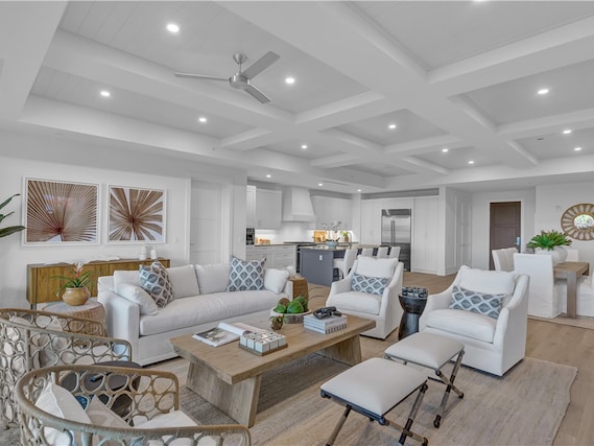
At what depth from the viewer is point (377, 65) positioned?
279cm

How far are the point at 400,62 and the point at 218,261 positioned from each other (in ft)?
17.3

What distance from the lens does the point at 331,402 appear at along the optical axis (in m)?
2.56

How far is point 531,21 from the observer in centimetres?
253

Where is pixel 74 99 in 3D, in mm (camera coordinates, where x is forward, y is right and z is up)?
(4047, -2740, 1517)

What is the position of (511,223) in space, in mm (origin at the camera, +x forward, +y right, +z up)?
(10159, 6243, 0)

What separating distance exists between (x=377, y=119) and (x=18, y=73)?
405 centimetres

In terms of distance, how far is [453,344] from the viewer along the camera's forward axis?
264cm

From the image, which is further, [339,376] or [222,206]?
[222,206]

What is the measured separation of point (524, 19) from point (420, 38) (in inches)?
27.4

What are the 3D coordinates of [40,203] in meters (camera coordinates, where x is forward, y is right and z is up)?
(4.61, -3.62, 0.28)

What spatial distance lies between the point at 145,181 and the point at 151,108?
1.66m

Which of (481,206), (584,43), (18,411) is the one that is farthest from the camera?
(481,206)

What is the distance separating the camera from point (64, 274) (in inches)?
179

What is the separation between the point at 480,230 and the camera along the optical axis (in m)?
10.6

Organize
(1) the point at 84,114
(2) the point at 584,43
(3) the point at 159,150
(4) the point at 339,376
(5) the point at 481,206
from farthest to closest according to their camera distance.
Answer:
(5) the point at 481,206
(3) the point at 159,150
(1) the point at 84,114
(2) the point at 584,43
(4) the point at 339,376

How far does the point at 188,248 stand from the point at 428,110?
4.52 meters

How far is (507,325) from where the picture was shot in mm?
3079

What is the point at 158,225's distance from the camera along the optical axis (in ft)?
19.1

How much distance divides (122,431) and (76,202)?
4.93m

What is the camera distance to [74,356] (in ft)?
6.67

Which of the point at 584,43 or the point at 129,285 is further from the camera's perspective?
the point at 129,285

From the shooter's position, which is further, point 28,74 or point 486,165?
point 486,165
